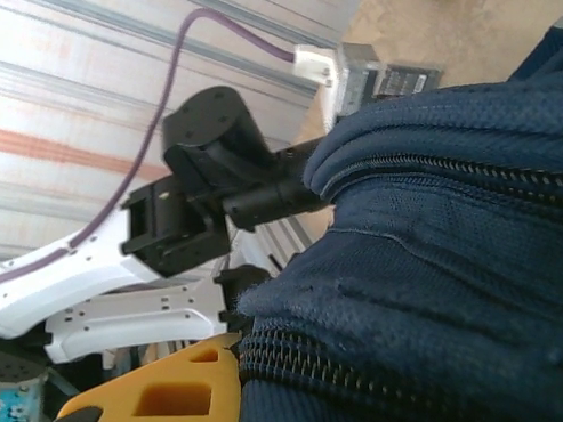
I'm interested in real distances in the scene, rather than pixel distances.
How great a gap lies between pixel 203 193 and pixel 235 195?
23 mm

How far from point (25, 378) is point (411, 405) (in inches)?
20.04

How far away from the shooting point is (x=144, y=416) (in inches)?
2.41

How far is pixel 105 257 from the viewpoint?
1.207ft

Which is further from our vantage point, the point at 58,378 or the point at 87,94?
the point at 87,94

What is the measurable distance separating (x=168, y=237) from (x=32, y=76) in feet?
1.459

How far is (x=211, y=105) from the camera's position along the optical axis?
306mm

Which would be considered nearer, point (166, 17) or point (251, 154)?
point (251, 154)

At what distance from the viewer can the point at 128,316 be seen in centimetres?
48.9

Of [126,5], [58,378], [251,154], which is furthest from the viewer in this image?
[126,5]

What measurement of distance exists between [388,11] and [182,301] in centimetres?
45.9

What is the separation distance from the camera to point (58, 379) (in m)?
0.480

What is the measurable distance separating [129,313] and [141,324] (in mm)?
18

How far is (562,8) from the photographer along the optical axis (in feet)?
1.293

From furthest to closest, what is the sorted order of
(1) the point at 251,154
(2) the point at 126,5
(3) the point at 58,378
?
(2) the point at 126,5 > (3) the point at 58,378 > (1) the point at 251,154

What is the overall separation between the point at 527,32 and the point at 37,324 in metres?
0.561

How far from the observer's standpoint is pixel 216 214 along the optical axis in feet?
1.122

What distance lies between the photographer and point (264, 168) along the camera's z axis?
315 millimetres

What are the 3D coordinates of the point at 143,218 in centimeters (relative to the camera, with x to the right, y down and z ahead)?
(-11.5, 0.6, 36.5)

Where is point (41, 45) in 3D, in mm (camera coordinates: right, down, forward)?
(-338, -234, 598)

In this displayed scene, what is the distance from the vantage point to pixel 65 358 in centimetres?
47.0

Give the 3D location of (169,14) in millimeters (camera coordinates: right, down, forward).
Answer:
(-164, -290, 635)
